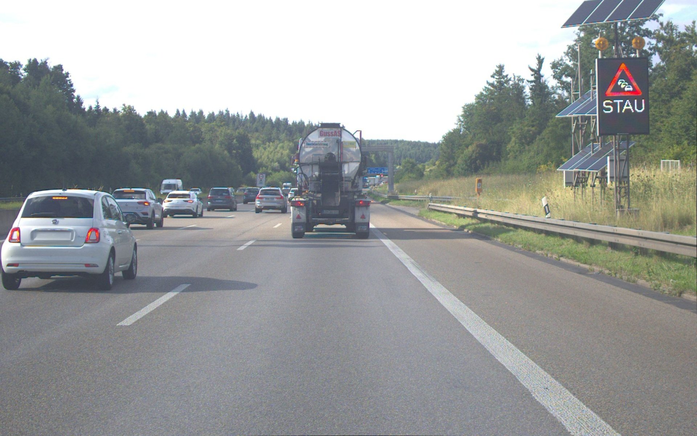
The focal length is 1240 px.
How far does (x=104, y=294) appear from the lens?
17671 millimetres

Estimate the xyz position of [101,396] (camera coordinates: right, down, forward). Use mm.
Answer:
(-1784, 1322, 9081)

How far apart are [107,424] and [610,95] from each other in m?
26.9

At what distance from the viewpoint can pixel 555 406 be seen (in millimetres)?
8750

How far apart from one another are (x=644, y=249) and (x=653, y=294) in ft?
19.1

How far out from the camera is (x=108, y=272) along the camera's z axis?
17.5 m

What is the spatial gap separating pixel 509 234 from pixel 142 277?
19.3 meters

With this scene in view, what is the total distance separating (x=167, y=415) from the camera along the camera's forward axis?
839cm

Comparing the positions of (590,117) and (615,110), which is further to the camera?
(590,117)

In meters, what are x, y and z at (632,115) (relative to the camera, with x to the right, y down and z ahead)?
(7.64, -2.60, 33.18)

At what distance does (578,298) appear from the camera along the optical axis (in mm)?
17602

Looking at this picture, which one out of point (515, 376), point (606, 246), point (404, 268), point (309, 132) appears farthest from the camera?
point (309, 132)

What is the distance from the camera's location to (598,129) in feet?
131

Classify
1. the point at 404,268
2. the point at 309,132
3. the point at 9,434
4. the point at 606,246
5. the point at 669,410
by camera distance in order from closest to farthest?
the point at 9,434
the point at 669,410
the point at 404,268
the point at 606,246
the point at 309,132

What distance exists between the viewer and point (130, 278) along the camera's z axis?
19878 mm

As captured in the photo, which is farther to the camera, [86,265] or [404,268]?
[404,268]

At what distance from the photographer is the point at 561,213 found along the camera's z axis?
32095 millimetres

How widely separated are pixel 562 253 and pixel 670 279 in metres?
9.54

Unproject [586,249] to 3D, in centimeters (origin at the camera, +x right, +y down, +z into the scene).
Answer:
(536, 79, 2777)

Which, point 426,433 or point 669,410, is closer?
point 426,433

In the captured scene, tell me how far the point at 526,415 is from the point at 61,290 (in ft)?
37.3

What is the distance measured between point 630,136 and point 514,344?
74.6ft

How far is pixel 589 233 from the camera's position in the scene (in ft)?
91.8
